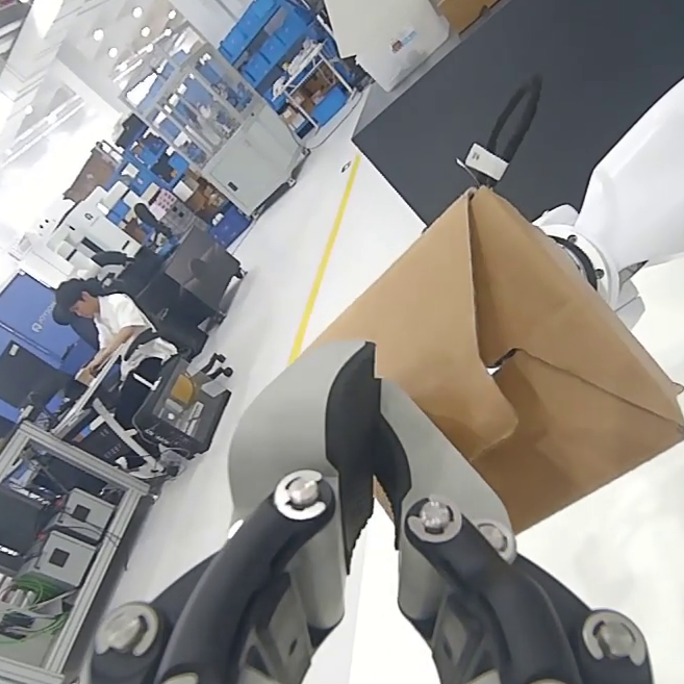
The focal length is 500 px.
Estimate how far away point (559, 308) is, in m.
0.137
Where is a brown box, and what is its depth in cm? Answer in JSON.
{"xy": [484, 322], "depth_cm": 14.3}
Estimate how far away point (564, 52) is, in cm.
90.1
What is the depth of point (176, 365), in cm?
318.1
